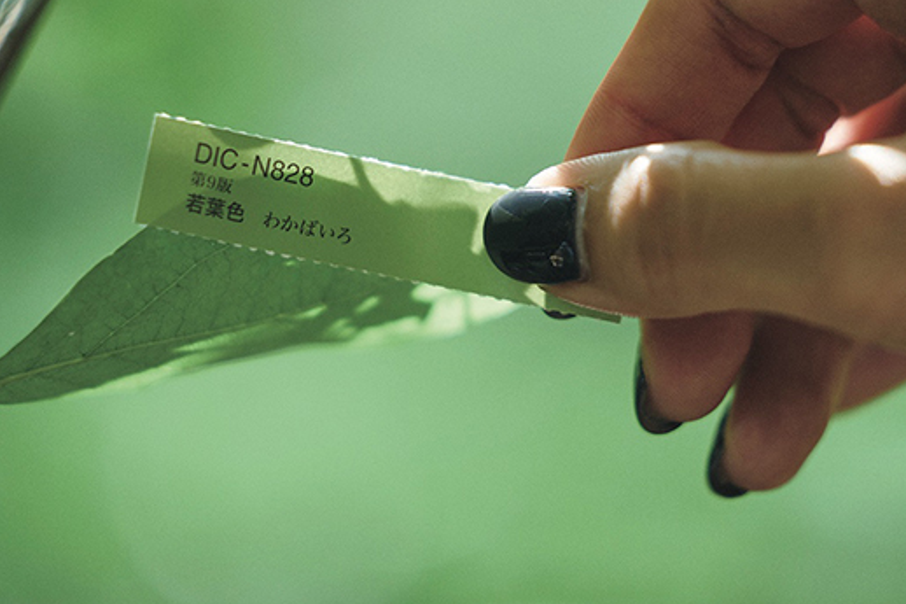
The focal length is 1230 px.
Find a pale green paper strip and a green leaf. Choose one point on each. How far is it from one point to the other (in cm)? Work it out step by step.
Pale green paper strip: at (326, 209), depth ≈ 16.5 cm
Green leaf: at (205, 319), depth ≈ 16.1 cm
Offset in the image plane ≈ 2.1 cm
Depth offset = 16.5 − 16.1 = 0.4 cm
Straight-line distance = √(offset in the image plane² + depth offset²) = √(2.1² + 0.4²) = 2.1 cm
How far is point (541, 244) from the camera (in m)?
0.15
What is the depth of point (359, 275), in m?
0.17
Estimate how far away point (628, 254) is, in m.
0.15
